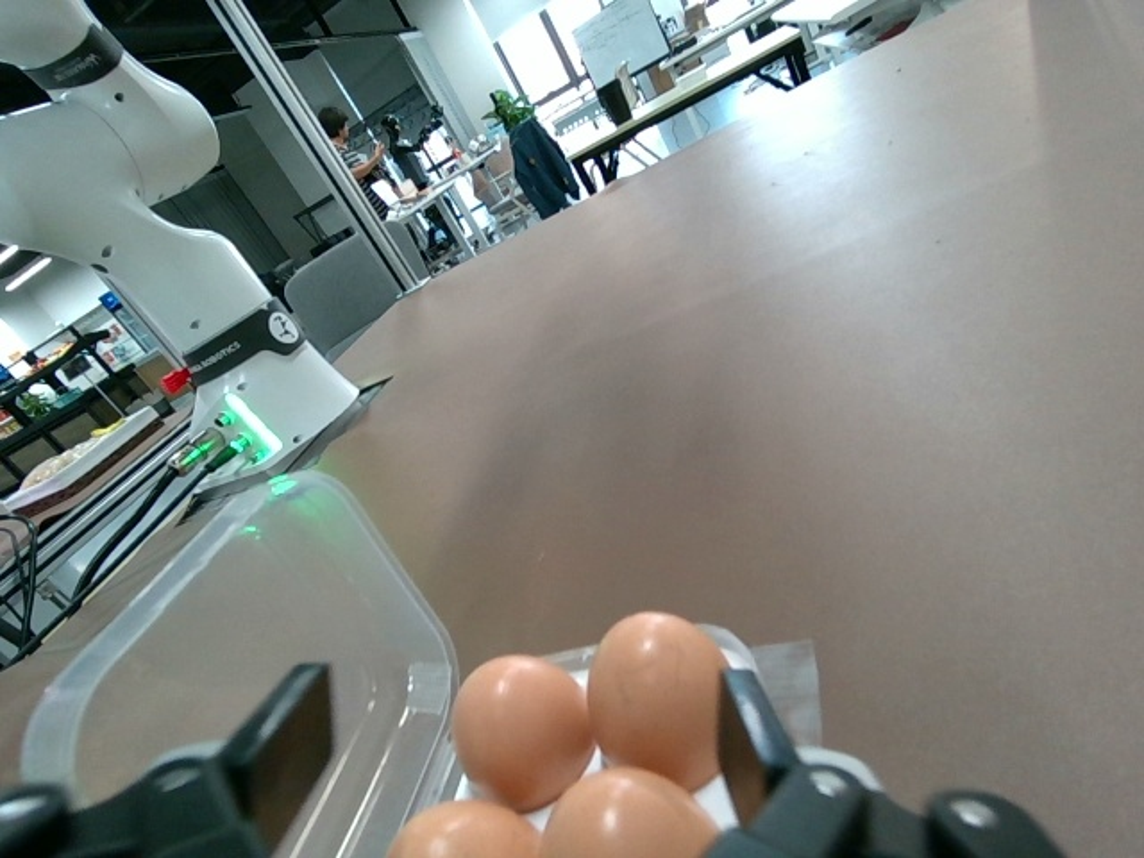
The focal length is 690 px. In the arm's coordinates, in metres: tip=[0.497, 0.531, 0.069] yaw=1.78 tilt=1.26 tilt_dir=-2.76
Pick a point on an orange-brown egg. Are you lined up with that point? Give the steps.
Orange-brown egg: pixel (522, 737)
Going straight down, the gripper lands at: (600, 770)
Offset right in the image ≈ -0.018 m
Offset up in the image ≈ 0.011 m
Image right, in the arm's axes = (cos(yaw), sin(yaw)) = (cos(1.78), sin(1.78)) = (-0.208, 0.978)
Image up, in the arm's axes = (-sin(yaw), cos(yaw)) = (-0.978, -0.208)
Move = offset right × image right + offset up × image up = -0.018 × (-0.208, 0.978) + 0.011 × (-0.978, -0.208) = (-0.007, -0.020) m
Target = tip + move = (0.497, 0.531) + (-0.007, -0.020) = (0.490, 0.511) m
Distance to move = √((-0.007)² + (-0.020)²) = 0.021 m
Lined up (within 0.02 m)? 0.021 ≥ 0.02, so no
